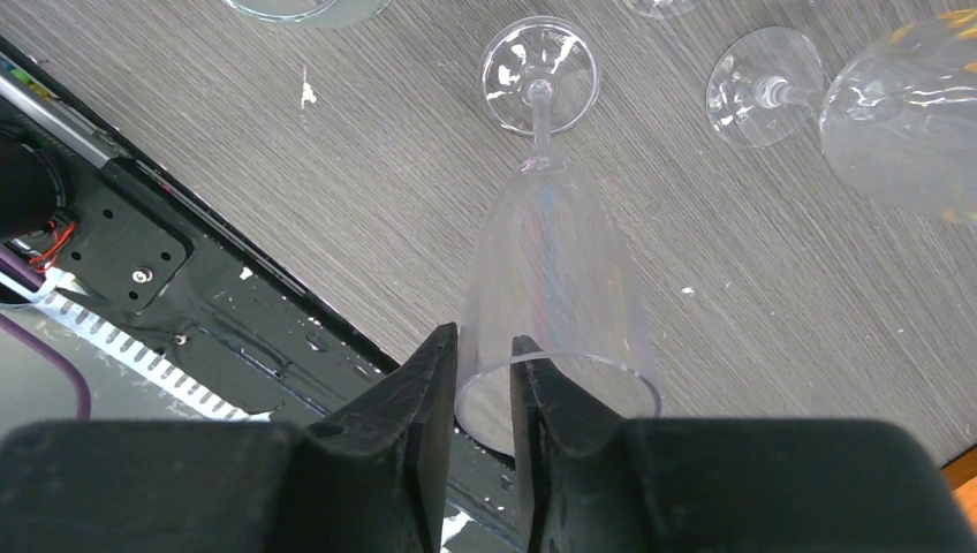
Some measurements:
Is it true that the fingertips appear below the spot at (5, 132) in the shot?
Yes.
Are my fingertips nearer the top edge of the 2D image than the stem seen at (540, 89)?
No.
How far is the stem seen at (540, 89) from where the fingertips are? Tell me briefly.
0.193 m in a straight line.
